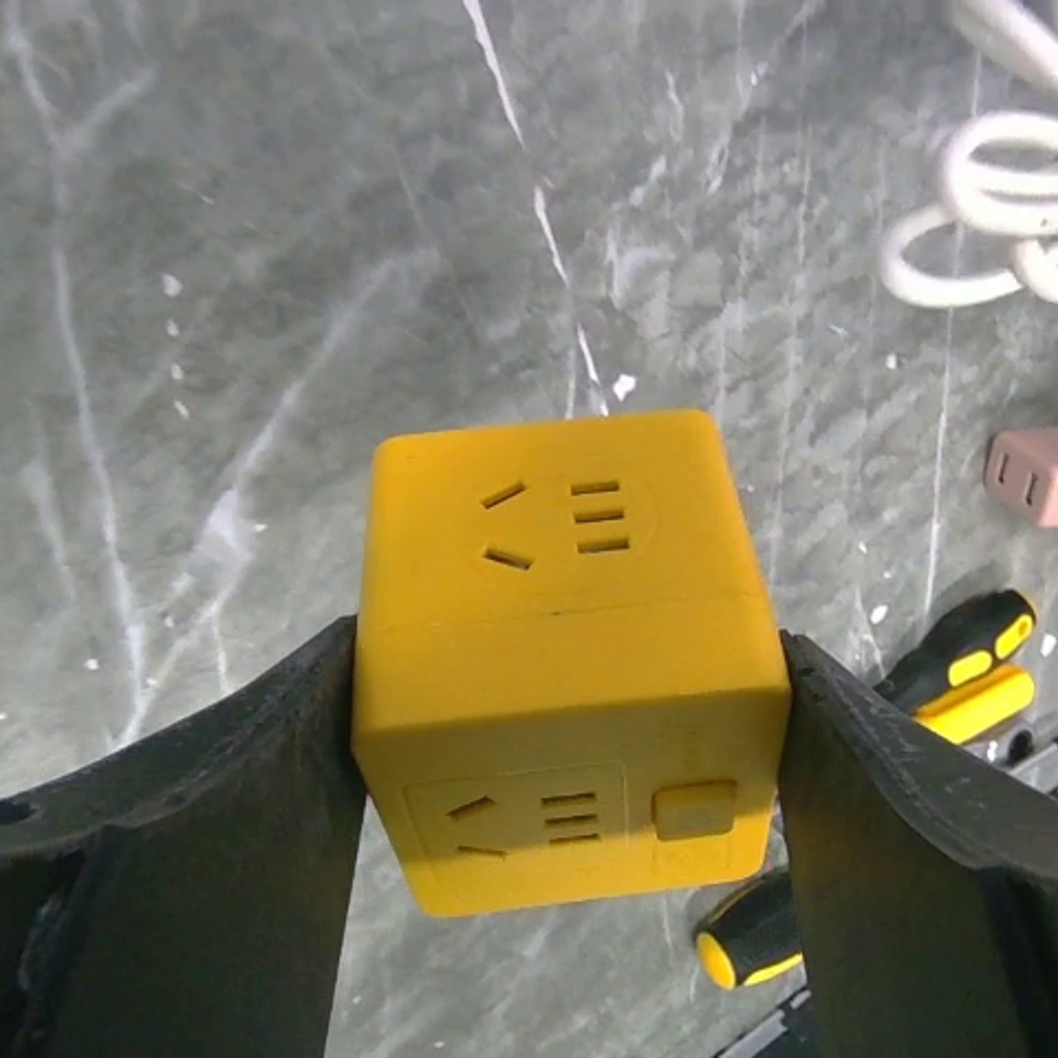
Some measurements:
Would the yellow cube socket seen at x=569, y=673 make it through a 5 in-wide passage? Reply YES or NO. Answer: YES
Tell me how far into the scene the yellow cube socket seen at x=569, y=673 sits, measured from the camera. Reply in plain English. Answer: It's about 5.0 in away.
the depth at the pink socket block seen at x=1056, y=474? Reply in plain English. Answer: The pink socket block seen at x=1056, y=474 sits about 13.4 in away.
